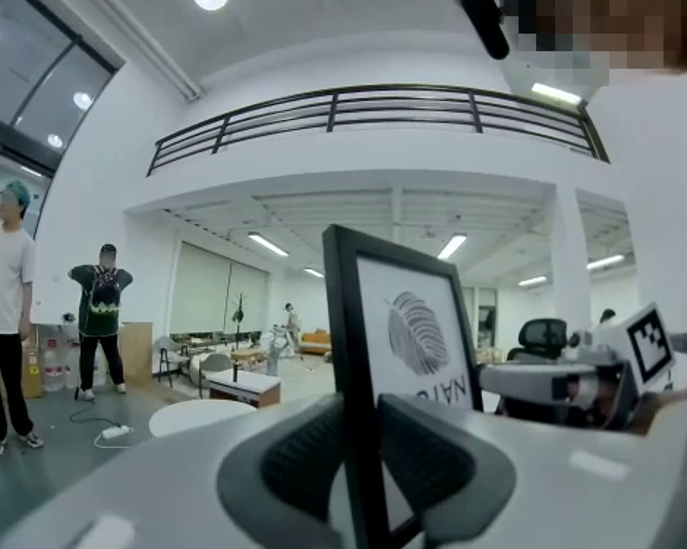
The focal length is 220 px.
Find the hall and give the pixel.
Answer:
[5,308]

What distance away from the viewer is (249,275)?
6.065 m

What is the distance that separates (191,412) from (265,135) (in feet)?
9.015

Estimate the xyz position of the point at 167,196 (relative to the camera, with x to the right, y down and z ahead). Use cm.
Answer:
(-220.0, -99.2, 236.8)

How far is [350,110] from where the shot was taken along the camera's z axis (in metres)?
2.171

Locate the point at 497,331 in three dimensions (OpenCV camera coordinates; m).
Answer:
(4.468, 1.630, 5.515)

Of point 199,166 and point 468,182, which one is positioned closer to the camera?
point 468,182

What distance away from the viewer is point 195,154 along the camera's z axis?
104.61 inches

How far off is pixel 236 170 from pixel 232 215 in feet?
5.409

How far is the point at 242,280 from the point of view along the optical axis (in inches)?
228.05

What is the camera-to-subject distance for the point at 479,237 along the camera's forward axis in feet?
11.452

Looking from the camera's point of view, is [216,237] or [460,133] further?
[216,237]

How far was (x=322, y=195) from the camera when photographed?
2749 mm

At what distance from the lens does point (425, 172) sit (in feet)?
5.571

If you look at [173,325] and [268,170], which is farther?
[173,325]

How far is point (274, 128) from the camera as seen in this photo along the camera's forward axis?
2370 mm

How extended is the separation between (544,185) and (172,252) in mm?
5468

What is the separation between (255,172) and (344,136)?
3.016 ft
